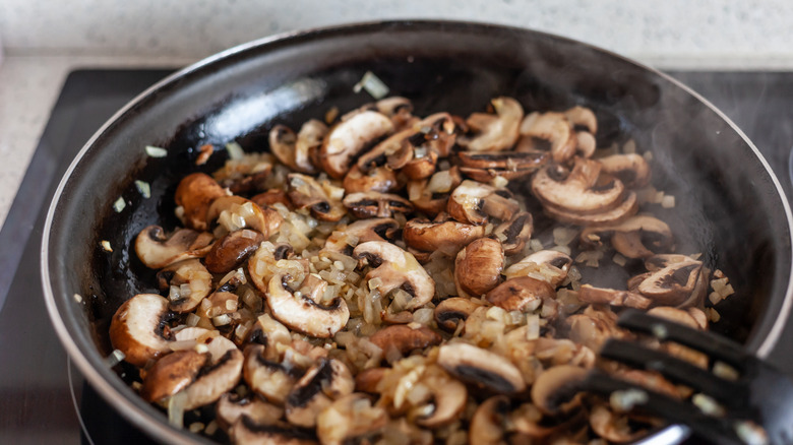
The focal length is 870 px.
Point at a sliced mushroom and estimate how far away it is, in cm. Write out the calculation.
Location: (631, 236)
Edges: (580, 236), (671, 236)
Size in the image = 671 - 580 = 91 px
True size ≈ 3.6 cm
Depth = focal length · true size / size in the image = 870 · 3.6 / 91 = 34.4 cm
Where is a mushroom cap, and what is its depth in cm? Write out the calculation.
Location: (577, 188)
Edges: (532, 183), (623, 192)
Size in the image = √((623 - 532)² + (192 - 183)²) = 91 px
True size ≈ 3.7 cm
Depth = focal length · true size / size in the image = 870 · 3.7 / 91 = 35.4 cm
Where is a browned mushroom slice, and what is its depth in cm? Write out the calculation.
Location: (598, 217)
Edges: (546, 212), (637, 209)
Size in the image = √((637 - 546)² + (212 - 209)²) = 91 px
True size ≈ 3.7 cm
Depth = focal length · true size / size in the image = 870 · 3.7 / 91 = 35.4 cm
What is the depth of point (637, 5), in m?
0.44
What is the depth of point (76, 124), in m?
0.42
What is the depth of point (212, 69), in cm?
37.8
